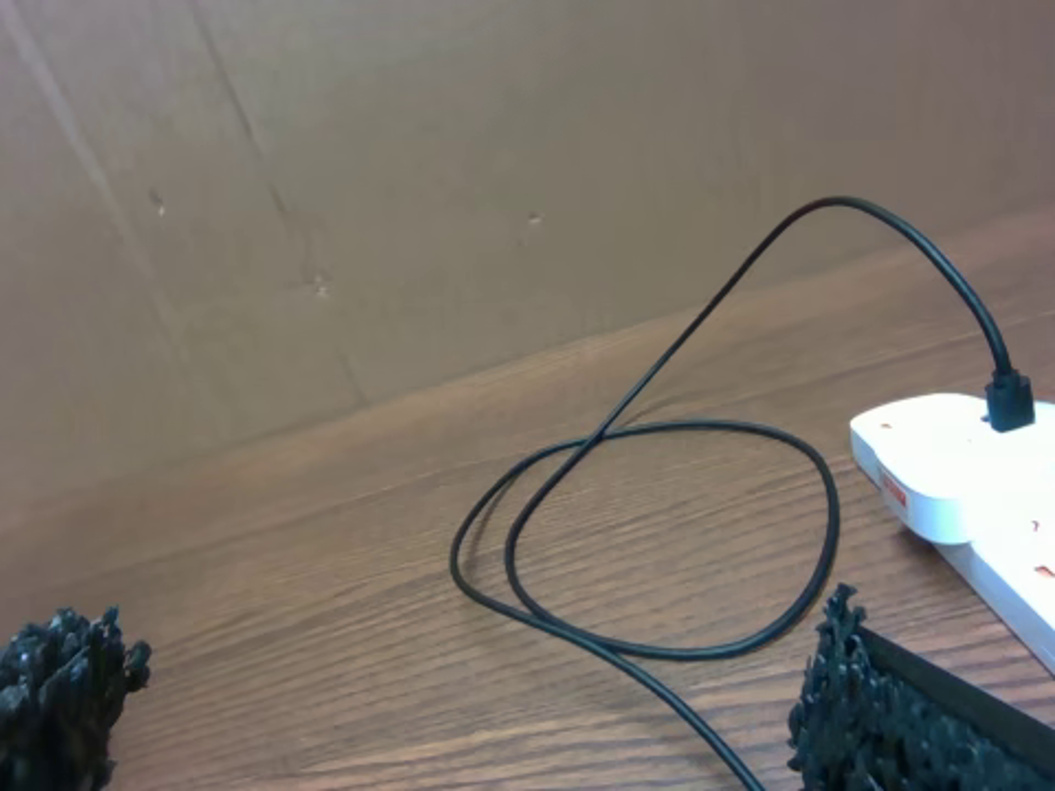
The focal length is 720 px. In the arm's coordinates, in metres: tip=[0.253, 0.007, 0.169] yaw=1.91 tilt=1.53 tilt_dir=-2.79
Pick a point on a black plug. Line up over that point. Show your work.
Black plug: pixel (1009, 392)
Where the gripper would land: below the picture
Error right in the picture ≈ 0.178 m
Error up in the picture ≈ 0.171 m
Picture right, in the arm's axes = (cos(yaw), sin(yaw)) = (cos(1.91), sin(1.91)) = (-0.333, 0.943)
Picture up, in the arm's axes = (-sin(yaw), cos(yaw)) = (-0.943, -0.333)
Move = error right * picture right + error up * picture up = 0.178 * (-0.333, 0.943) + 0.171 * (-0.943, -0.333) = (-0.221, 0.111) m
Goal = tip + move = (0.253, 0.007) + (-0.221, 0.111) = (0.032, 0.118) m
Length of the move = sqrt((-0.221)^2 + 0.111^2) = 0.247 m
Lined up to begin with (within 0.02 m)? 0.247 >= 0.02, so no
